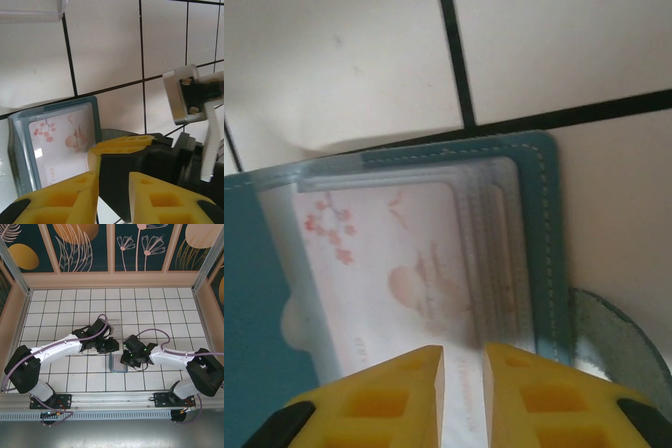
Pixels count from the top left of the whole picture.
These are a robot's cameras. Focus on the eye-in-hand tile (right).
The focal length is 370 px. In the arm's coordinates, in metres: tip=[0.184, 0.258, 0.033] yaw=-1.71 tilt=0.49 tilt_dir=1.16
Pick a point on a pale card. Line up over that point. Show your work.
Pale card: at (391, 272)
Where the gripper would land: (476, 346)
Error right in the picture ≈ -0.024 m
Error up in the picture ≈ 0.019 m
Picture right, in the arm's axes = (cos(yaw), sin(yaw)) = (cos(-1.71), sin(-1.71)) = (-0.139, -0.990)
Picture up, in the arm's axes = (-sin(yaw), cos(yaw)) = (0.990, -0.139)
Move = error right × picture right + error up × picture up = -0.024 × (-0.139, -0.990) + 0.019 × (0.990, -0.139) = (0.022, 0.021) m
Target = tip + move = (0.184, 0.258) + (0.022, 0.021) = (0.206, 0.279) m
Distance to move = √(0.022² + 0.021²) = 0.030 m
Lined up before the move (within 0.02 m)? 0.030 ≥ 0.02, so no
